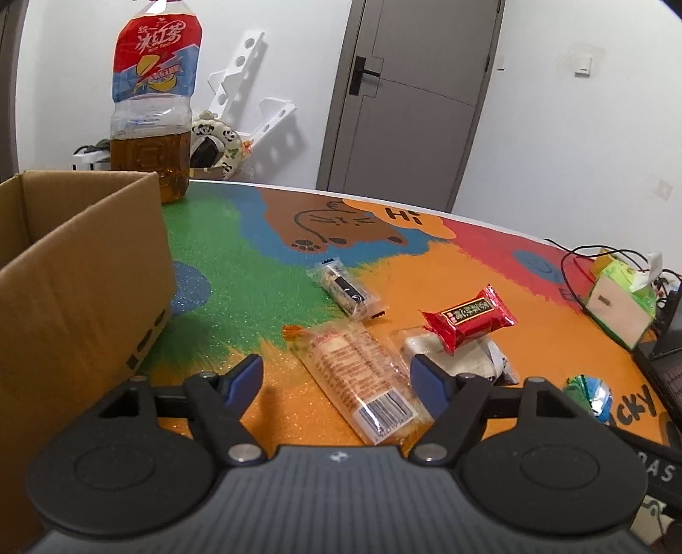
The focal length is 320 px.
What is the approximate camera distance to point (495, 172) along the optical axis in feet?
4.711

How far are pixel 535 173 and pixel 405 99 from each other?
0.855 m

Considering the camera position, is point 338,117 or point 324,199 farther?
point 338,117

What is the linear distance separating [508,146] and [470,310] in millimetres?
1550

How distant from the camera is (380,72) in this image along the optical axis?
1.461 m

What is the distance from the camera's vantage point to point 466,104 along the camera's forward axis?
1559 mm

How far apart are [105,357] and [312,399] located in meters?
0.111

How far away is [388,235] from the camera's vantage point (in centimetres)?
37.2

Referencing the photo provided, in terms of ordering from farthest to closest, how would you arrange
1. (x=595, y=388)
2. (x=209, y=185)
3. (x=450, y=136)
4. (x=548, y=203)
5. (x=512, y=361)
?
(x=450, y=136) > (x=548, y=203) > (x=209, y=185) > (x=512, y=361) > (x=595, y=388)

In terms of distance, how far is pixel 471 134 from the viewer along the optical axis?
1.654 metres

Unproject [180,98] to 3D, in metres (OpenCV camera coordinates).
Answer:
(-0.181, -0.213, 0.285)

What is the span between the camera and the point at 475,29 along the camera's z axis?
4.172 ft

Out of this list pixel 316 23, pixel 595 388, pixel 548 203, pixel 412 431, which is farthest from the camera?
pixel 316 23

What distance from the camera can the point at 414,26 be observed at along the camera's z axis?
1.292 m

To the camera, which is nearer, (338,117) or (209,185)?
(209,185)

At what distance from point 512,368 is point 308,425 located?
13.7 cm

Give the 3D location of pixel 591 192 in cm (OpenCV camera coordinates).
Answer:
(87.8, -31.9, 80.6)

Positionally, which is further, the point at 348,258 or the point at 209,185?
the point at 209,185

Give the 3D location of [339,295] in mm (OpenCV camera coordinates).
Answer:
(1, 8, 235)

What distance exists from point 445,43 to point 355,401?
6.437 feet

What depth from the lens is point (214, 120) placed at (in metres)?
1.267

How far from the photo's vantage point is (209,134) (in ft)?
4.274

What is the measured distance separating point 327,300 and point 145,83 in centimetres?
31.2
